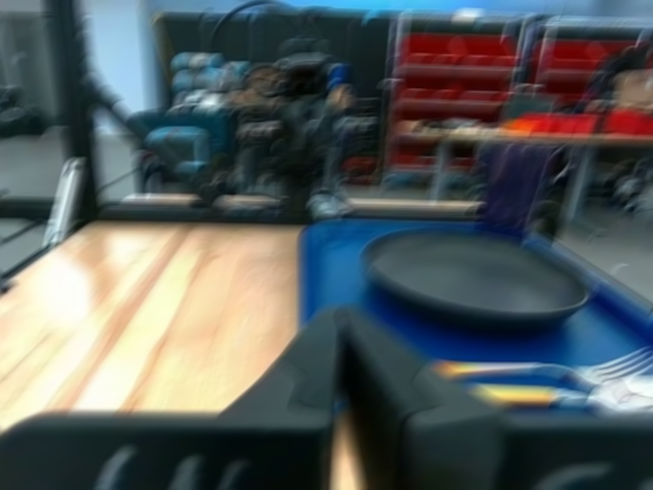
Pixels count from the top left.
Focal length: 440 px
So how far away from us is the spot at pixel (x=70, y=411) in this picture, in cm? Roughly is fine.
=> About 32 centimetres.
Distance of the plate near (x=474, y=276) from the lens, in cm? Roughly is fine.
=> About 60 centimetres.
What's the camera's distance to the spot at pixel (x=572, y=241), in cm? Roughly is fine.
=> About 346 centimetres.
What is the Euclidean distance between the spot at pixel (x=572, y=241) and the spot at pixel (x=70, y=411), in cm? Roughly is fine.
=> About 375 centimetres.
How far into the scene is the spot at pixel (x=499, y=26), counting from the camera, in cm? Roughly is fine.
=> About 414 centimetres.
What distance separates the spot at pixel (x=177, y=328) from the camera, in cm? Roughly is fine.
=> About 44 centimetres.
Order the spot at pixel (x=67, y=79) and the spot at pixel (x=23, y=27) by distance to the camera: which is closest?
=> The spot at pixel (x=67, y=79).
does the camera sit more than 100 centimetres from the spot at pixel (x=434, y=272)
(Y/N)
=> N.
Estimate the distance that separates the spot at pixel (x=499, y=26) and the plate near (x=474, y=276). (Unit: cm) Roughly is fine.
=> About 431 centimetres.
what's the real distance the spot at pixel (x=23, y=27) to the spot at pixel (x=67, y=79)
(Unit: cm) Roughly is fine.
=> About 518 centimetres.
